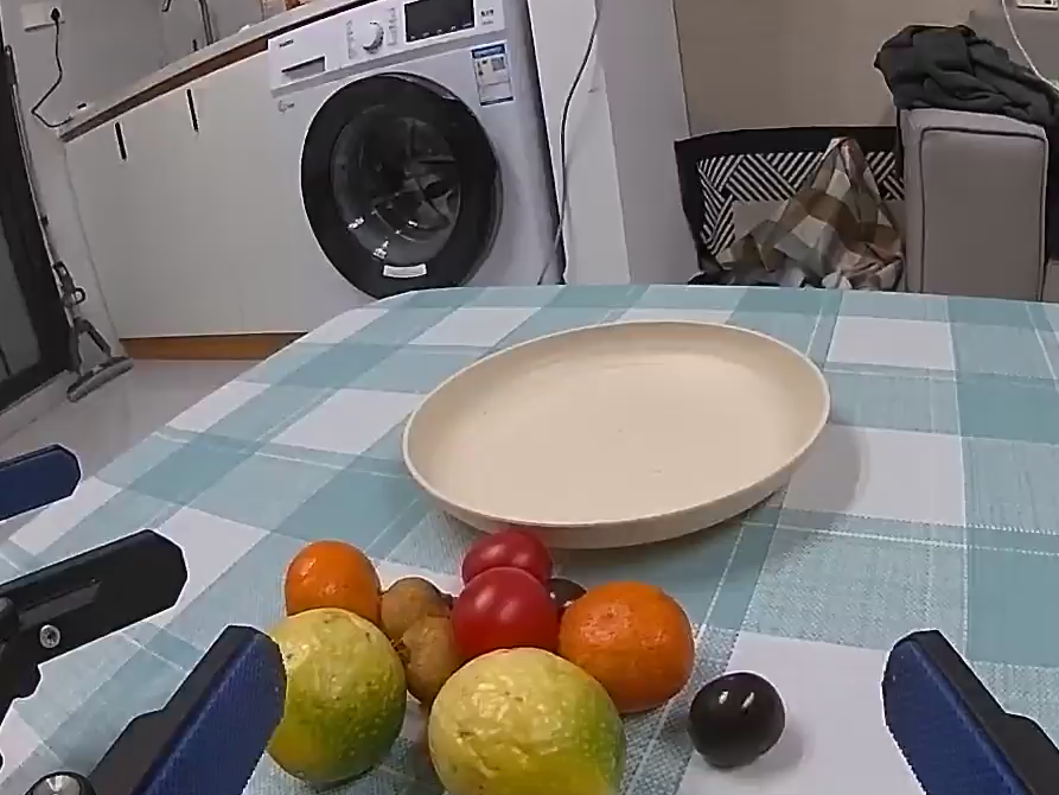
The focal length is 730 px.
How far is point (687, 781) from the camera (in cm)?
18.5
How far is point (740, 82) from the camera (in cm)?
154.8
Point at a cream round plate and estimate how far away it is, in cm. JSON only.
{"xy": [606, 433], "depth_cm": 35.8}
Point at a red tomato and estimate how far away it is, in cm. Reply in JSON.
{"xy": [501, 610], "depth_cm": 20.1}
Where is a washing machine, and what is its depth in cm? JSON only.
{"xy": [408, 101], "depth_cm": 123.7}
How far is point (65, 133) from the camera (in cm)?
181.5
